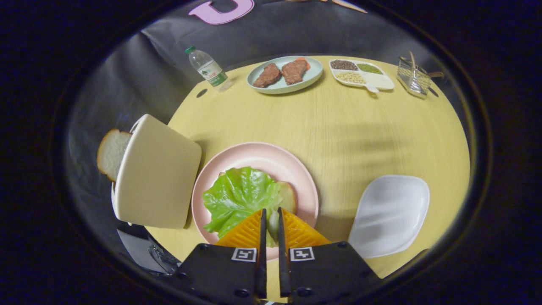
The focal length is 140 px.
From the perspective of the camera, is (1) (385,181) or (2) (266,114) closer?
(1) (385,181)

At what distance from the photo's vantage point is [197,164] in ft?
0.857

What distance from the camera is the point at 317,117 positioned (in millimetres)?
237

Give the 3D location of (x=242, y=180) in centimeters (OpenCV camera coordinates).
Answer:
(-4.5, 3.6, 18.9)

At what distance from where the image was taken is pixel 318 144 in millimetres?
215

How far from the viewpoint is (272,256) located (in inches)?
5.61

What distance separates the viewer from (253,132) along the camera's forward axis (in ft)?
0.873

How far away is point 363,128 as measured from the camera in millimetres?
200

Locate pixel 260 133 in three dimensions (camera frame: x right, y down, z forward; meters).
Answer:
(-0.027, -0.054, 0.260)

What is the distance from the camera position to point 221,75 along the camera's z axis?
1.095 feet

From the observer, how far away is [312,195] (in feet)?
0.539

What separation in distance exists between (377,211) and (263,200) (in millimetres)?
157

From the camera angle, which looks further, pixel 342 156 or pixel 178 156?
pixel 178 156

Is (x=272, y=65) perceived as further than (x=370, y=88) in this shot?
Yes

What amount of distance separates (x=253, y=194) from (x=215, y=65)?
1.373ft

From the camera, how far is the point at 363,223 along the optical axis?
0.447ft

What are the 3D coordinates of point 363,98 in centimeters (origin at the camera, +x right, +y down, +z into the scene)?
(18.8, -14.6, 22.4)

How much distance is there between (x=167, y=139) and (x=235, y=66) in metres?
0.596

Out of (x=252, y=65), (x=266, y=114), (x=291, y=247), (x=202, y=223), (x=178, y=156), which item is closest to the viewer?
(x=291, y=247)

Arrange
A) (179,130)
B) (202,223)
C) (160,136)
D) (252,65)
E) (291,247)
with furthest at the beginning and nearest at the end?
(252,65) → (179,130) → (202,223) → (160,136) → (291,247)

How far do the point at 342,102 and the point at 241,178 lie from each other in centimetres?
24.8

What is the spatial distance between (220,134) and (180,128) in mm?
223

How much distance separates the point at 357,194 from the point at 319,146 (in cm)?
10.4
